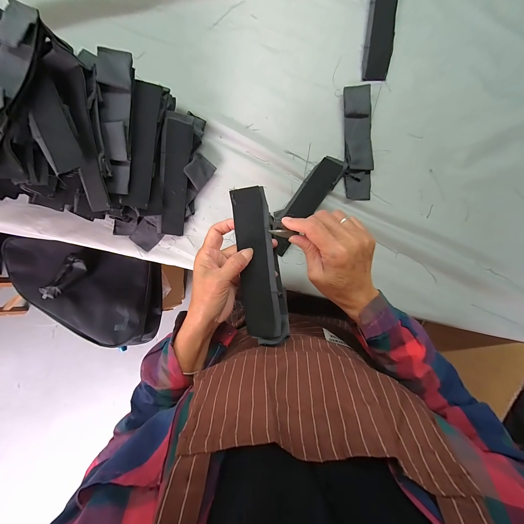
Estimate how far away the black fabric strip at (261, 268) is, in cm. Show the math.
Edges: (245, 187), (271, 345)
Real size ~ 20.1 cm
Size in the image = sqrt((271 - 245)**2 + (345 - 187)**2) = 160 px
Focal length ~ 220 px
Distance = focal length * real size / size in the image = 220 * 20.1 / 160 = 27.6 cm
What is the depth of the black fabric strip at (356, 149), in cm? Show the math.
Edges: (357, 85), (359, 200)
Real size ~ 20.2 cm
Size in the image = sqrt((359 - 357)**2 + (200 - 85)**2) = 115 px
Distance = focal length * real size / size in the image = 220 * 20.2 / 115 = 38.6 cm
